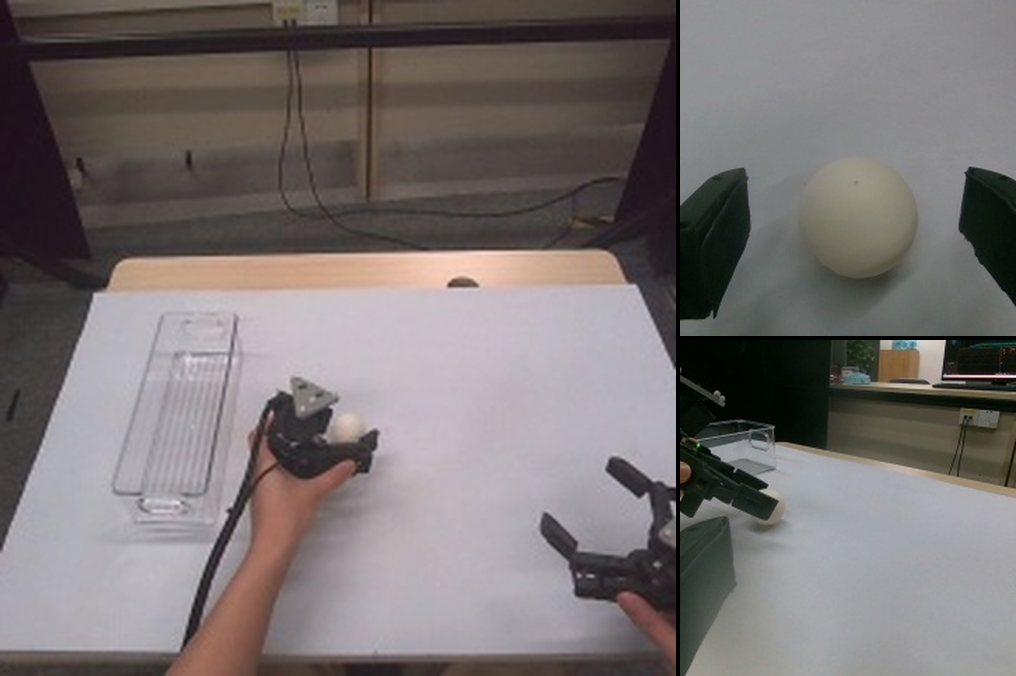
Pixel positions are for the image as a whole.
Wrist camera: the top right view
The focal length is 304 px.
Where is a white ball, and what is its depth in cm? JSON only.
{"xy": [858, 215], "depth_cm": 8.4}
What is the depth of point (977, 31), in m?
0.229
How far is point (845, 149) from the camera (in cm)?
14.4
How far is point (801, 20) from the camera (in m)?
0.209
